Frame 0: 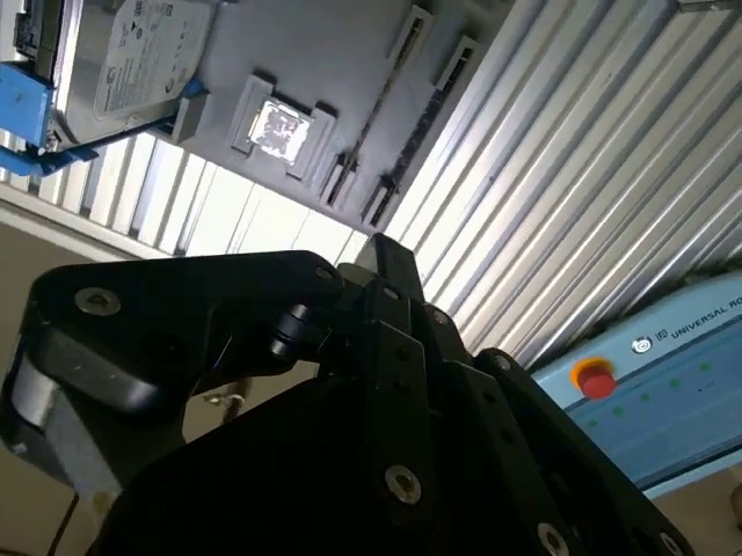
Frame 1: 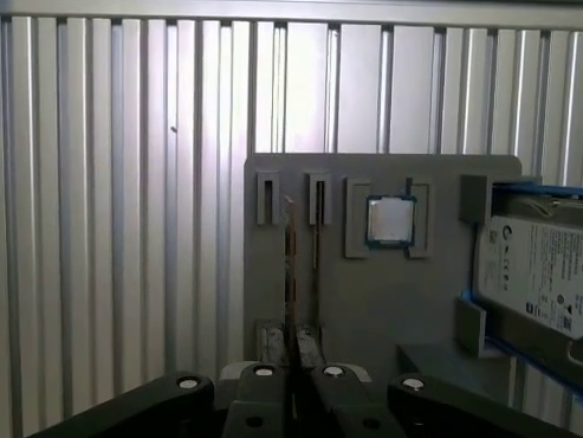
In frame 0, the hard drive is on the left.
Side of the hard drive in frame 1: right.
